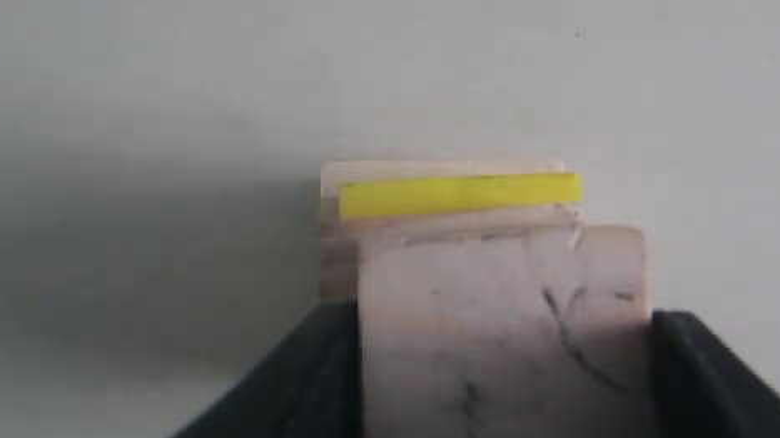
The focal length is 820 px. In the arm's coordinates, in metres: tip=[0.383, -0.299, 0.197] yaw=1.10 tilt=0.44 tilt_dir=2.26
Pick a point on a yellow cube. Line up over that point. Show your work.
Yellow cube: pixel (458, 198)
Going straight down, the gripper lands at: (516, 369)
Offset right in the image ≈ 0.002 m
Offset up in the image ≈ 0.023 m
Image right, in the arm's axes = (cos(yaw), sin(yaw)) = (cos(1.10), sin(1.10)) = (0.454, 0.891)
Image up, in the arm's axes = (-sin(yaw), cos(yaw)) = (-0.891, 0.454)
Move = offset right × image right + offset up × image up = 0.002 × (0.454, 0.891) + 0.023 × (-0.891, 0.454) = (-0.020, 0.012) m
Target = tip + move = (0.383, -0.299) + (-0.020, 0.012) = (0.363, -0.287) m
Length of the move = √((-0.020)² + 0.012²) = 0.023 m
Lined up before the move (within 0.02 m)? 0.023 ≥ 0.02, so no
